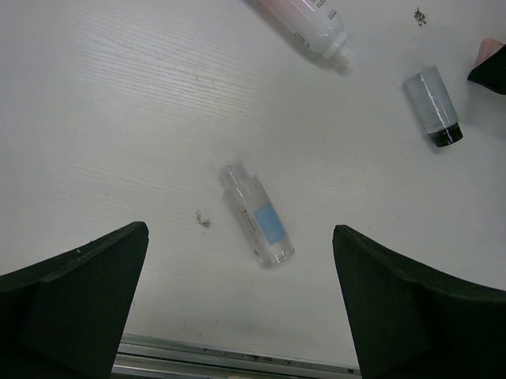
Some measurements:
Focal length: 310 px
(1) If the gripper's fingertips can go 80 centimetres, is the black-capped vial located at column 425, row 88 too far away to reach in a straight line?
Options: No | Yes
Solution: No
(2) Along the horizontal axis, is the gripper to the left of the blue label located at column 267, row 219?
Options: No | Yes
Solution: Yes
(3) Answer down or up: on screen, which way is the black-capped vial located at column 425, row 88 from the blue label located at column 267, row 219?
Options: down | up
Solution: up
